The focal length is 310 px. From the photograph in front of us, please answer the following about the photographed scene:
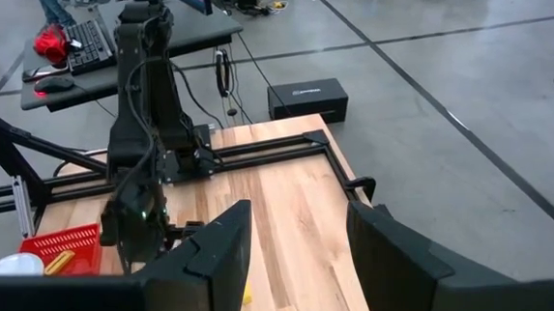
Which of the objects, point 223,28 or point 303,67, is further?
point 303,67

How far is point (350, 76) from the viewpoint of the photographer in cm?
281.3

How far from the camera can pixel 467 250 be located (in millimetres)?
1599

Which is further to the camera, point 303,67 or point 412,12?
point 412,12

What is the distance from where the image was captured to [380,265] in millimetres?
79

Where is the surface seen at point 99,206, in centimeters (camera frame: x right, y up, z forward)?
(-43.2, -12.3, 74.5)

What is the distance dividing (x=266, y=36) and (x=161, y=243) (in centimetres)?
327.1

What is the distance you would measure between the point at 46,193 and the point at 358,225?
2.856 ft

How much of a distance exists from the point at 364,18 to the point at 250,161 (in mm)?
3534

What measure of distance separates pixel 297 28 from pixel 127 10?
330.6cm

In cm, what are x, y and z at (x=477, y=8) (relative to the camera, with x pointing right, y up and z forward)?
(248.6, 183.2, 394.2)

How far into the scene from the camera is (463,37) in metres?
3.377

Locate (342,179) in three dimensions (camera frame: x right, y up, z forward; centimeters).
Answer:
(16.4, -6.0, 79.1)

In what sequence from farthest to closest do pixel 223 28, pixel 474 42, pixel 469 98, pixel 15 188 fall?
pixel 474 42, pixel 469 98, pixel 223 28, pixel 15 188

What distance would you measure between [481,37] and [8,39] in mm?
5102

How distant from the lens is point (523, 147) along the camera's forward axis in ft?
7.048

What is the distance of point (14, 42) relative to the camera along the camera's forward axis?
3.294 meters

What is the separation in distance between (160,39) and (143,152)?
0.702 ft

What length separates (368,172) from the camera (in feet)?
6.531

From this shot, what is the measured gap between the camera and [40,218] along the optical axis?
714 millimetres

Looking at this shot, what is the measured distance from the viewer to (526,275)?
1503mm

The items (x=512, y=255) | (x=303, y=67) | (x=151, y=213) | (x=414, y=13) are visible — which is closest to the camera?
(x=151, y=213)

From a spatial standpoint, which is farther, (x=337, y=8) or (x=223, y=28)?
(x=337, y=8)
